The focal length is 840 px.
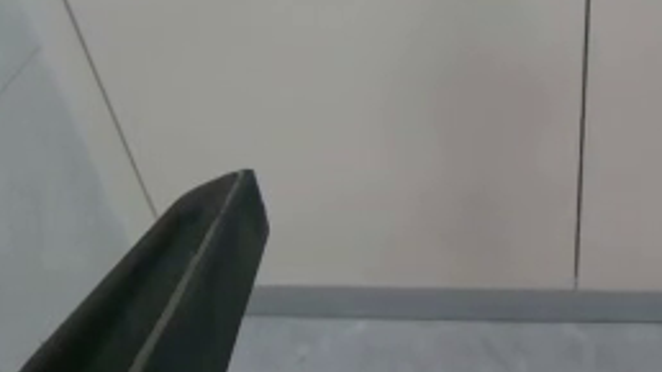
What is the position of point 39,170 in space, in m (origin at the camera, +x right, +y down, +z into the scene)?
(-0.233, -0.011, 0.758)

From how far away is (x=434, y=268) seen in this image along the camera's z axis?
864 millimetres

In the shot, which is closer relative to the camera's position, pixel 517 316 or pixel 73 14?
pixel 73 14

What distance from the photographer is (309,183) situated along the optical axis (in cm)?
81.2

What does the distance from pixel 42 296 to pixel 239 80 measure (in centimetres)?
24.3

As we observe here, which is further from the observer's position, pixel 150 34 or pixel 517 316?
pixel 517 316

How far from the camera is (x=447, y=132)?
74.4cm

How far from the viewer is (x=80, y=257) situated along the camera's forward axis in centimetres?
81.5

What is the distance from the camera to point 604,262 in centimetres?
82.1

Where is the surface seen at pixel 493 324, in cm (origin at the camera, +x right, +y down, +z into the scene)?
(19.2, 16.4, 97.5)

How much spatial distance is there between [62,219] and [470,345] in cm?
45.3

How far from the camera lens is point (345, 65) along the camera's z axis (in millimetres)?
717

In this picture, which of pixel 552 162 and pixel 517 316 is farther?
pixel 517 316

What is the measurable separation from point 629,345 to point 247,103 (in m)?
0.506

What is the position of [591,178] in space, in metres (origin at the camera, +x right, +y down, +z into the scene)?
(0.239, -0.008, 0.748)

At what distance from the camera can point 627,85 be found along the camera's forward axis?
0.675m

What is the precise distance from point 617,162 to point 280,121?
0.991ft

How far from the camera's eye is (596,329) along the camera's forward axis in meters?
0.945

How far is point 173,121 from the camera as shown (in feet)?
2.594

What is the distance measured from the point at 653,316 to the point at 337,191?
0.410 metres

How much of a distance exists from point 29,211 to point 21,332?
0.319 feet
